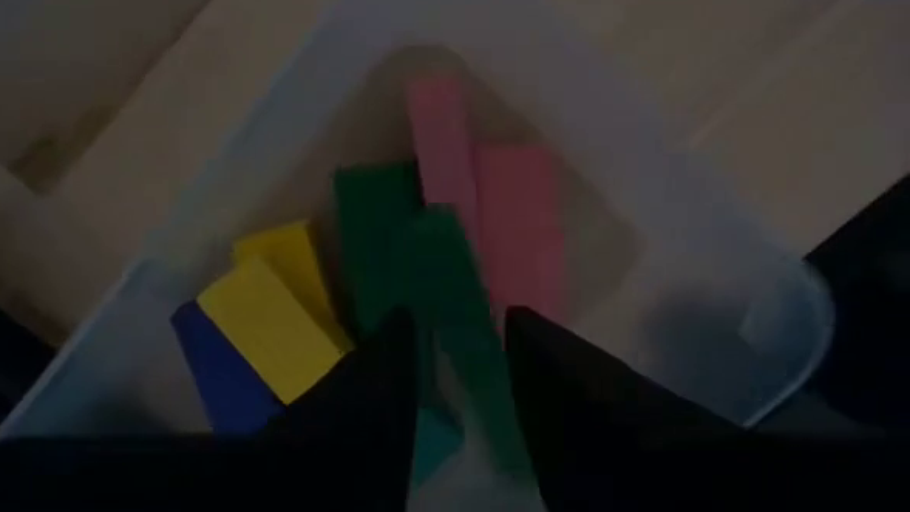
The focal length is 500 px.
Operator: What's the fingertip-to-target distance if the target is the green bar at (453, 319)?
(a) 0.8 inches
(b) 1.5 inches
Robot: (b) 1.5 inches
